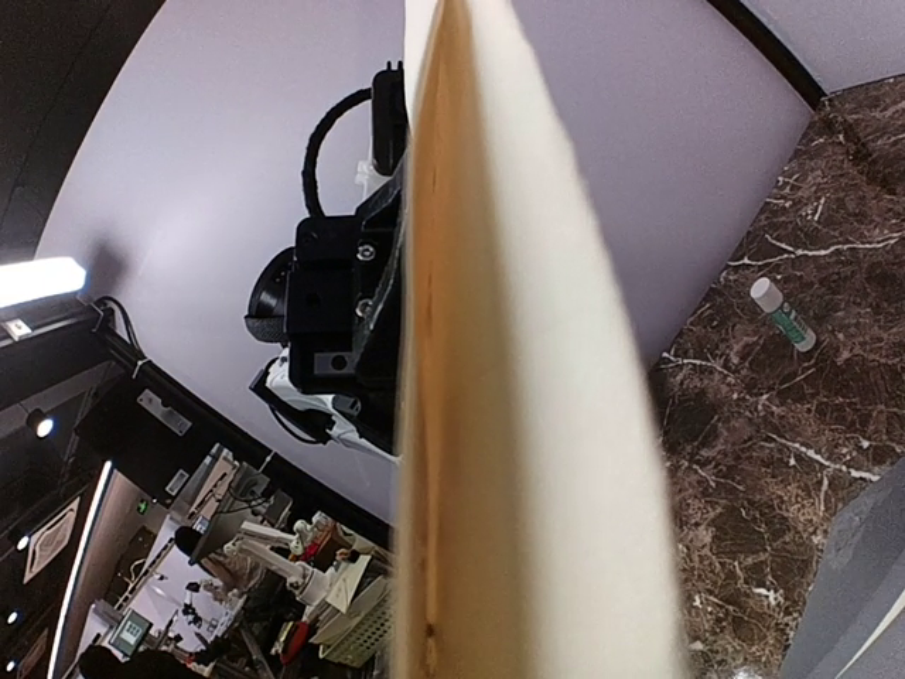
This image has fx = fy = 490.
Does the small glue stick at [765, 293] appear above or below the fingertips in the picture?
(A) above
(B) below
(A)
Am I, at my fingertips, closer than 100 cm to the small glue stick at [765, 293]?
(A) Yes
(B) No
(A)
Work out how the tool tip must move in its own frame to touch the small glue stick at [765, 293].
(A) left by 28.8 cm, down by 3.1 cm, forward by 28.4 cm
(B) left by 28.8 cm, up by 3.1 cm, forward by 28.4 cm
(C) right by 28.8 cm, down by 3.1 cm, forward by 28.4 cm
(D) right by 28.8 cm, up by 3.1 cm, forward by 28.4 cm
(C)
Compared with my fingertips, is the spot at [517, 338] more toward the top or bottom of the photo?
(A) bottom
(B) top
(B)
